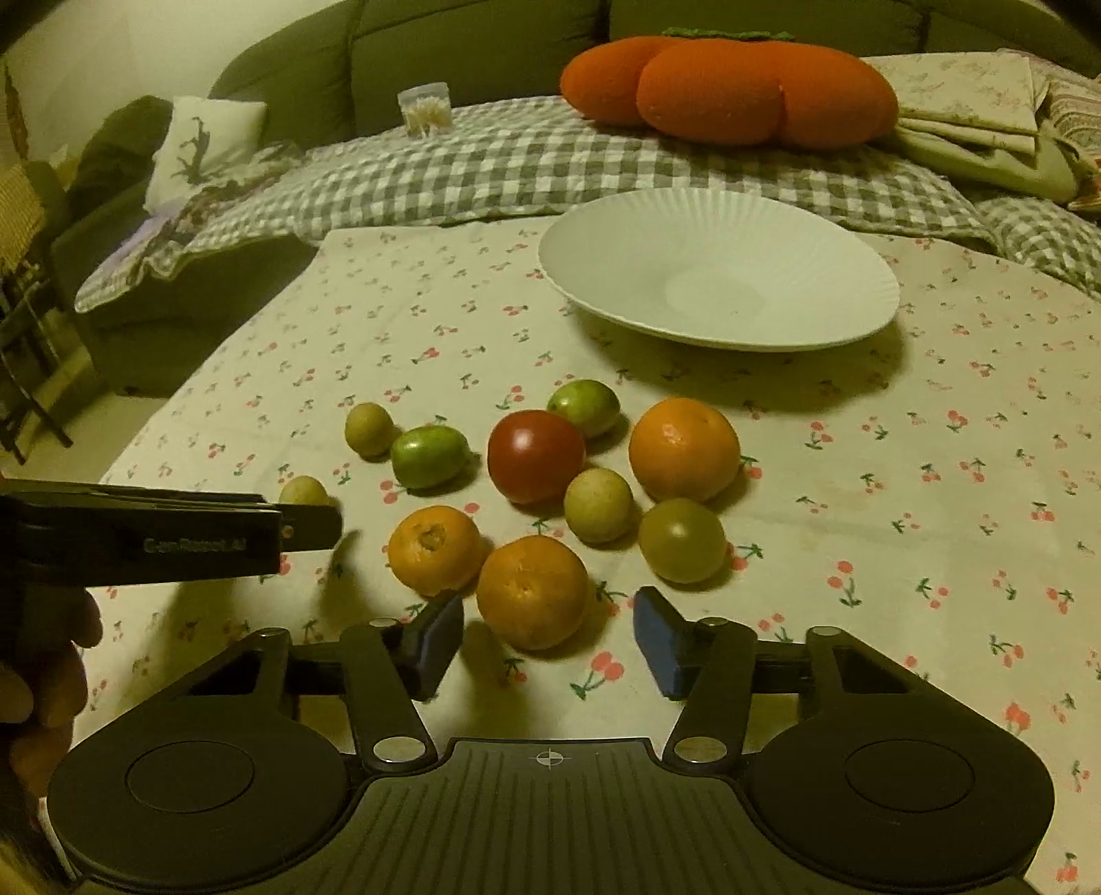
<question>For the orange at column 686, row 451, is its width over 20 mm?
Options: Yes | No</question>
<answer>Yes</answer>
<question>Planning a pinch grasp on the red tomato: how wide is it?
Options: 38 mm | 21 mm</question>
<answer>38 mm</answer>
<question>Next, the distance between the red tomato at column 537, row 451 and the orange at column 686, row 451.
Options: 123 mm | 82 mm | 54 mm | 36 mm</question>
<answer>54 mm</answer>
<question>Which object has the greater depth, the white plate or the red tomato?
Options: the red tomato | the white plate</question>
<answer>the white plate</answer>
